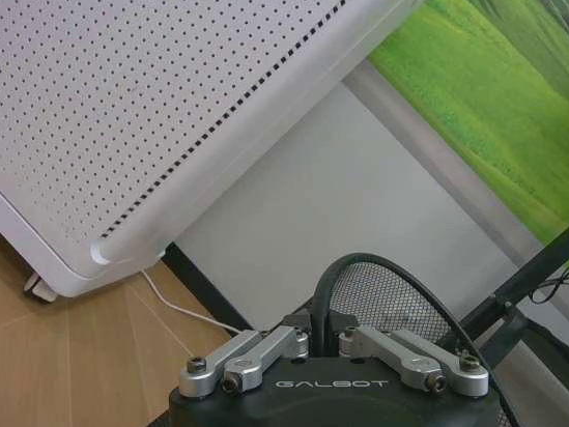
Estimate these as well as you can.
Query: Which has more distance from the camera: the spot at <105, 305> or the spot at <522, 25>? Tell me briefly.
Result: The spot at <522, 25> is more distant.
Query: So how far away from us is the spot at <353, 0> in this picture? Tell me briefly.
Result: 563 mm.
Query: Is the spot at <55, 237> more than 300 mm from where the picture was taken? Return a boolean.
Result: True
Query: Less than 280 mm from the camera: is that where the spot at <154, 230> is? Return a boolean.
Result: False
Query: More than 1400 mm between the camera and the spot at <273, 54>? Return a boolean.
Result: False
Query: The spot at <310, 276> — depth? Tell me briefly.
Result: The spot at <310, 276> sits about 1087 mm away.
